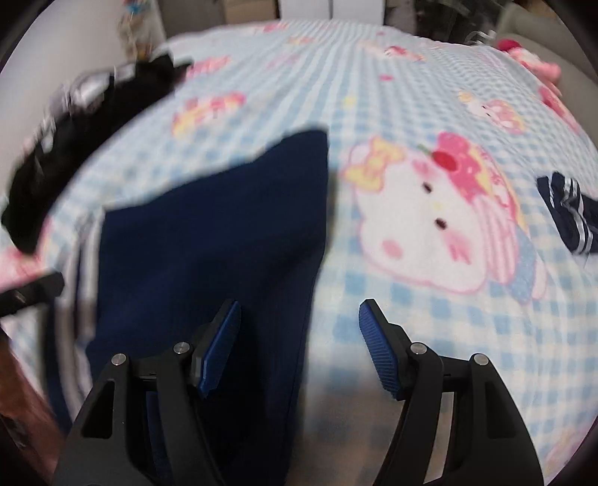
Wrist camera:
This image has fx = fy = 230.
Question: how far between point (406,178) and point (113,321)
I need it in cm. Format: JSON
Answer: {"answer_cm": 25.4}

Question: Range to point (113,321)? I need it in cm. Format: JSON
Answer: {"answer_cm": 10.8}

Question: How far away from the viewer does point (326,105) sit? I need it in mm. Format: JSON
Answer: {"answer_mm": 251}

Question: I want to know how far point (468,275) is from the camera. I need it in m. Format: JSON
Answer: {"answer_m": 0.129}

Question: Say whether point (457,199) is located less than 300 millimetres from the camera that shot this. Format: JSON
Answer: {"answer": true}

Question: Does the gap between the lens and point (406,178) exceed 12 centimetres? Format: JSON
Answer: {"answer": true}

